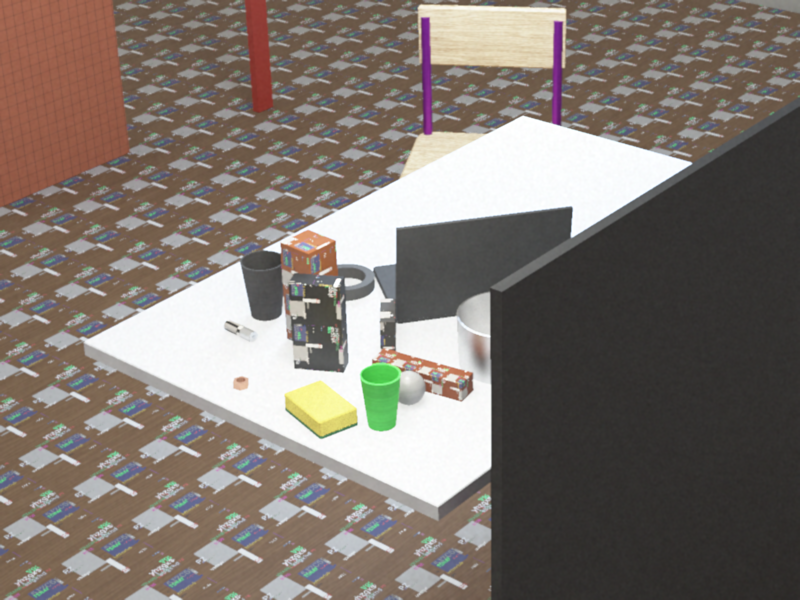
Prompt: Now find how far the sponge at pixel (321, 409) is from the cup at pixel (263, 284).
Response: about 0.38 m

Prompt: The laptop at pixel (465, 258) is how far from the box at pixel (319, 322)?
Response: about 0.31 m

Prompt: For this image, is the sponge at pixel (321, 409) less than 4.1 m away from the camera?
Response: yes

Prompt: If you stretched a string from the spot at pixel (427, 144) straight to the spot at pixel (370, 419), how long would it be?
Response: about 2.23 m

